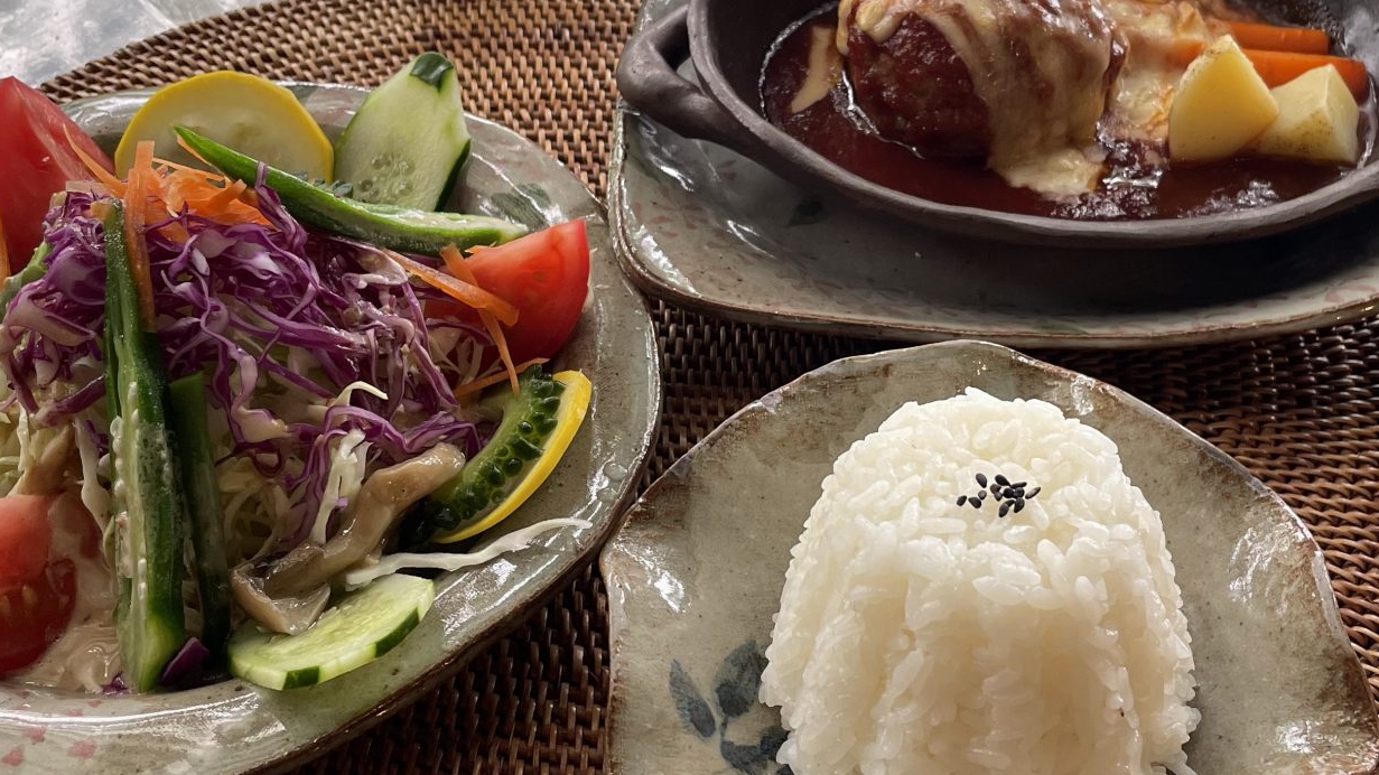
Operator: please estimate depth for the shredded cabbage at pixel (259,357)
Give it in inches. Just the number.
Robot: 17.8
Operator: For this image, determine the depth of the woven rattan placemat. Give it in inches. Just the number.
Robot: 16.8
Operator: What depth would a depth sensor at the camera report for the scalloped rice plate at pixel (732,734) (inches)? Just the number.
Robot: 15.6
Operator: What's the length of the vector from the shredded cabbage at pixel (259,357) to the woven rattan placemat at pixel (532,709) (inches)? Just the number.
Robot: 4.1
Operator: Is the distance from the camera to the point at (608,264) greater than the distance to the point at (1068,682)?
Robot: Yes.
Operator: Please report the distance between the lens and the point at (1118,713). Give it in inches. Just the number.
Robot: 15.1
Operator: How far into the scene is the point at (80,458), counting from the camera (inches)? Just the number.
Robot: 17.2
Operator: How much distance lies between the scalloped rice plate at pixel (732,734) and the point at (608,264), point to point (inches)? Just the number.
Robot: 5.3
